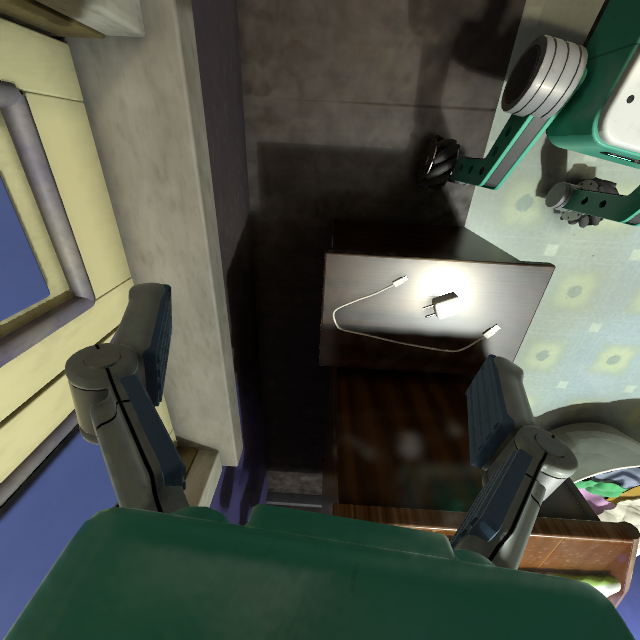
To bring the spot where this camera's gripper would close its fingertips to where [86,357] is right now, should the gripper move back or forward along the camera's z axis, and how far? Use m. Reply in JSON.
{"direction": "back", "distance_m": 0.052}

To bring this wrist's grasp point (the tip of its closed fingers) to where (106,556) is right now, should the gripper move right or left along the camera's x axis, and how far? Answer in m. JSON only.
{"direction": "left", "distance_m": 0.027}

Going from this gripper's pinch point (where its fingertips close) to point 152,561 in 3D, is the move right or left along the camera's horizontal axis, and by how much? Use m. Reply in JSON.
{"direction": "left", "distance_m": 0.023}

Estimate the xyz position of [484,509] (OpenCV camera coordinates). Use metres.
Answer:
(0.036, 0.041, 0.067)

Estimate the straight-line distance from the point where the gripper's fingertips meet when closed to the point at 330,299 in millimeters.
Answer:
442

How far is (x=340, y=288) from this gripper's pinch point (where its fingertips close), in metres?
0.434

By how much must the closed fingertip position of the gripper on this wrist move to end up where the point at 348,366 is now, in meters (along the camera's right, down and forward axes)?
(0.056, 0.088, 0.514)

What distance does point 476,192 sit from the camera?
2.611ft

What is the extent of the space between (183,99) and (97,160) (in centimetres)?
11.7

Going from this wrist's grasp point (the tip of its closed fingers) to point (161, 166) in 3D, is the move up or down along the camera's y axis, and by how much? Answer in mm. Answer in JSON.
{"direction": "up", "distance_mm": 180}

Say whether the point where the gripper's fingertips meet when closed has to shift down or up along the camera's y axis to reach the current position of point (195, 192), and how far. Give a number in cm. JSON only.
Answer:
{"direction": "up", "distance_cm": 15.6}

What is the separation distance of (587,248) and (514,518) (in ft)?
3.565

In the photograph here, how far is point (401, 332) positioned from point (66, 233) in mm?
513

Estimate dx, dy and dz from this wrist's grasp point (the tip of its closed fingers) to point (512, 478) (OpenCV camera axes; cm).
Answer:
(4.2, 2.9, -5.3)

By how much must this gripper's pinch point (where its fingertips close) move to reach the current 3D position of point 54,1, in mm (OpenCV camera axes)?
(-192, -235, 89)

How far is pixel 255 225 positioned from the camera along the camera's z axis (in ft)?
2.823

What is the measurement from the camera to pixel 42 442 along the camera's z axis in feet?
0.933

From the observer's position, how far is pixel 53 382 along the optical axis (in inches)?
11.61

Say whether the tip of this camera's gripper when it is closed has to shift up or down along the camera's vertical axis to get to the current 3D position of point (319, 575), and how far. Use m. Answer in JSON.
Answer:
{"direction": "down", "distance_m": 0.021}

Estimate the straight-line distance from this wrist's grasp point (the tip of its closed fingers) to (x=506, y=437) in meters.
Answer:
0.068
